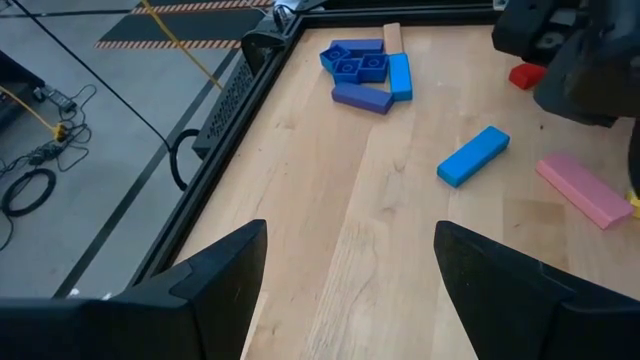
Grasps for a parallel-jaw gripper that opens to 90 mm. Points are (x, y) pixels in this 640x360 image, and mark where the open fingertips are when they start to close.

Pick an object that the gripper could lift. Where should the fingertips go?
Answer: [[454, 146], [492, 173]]

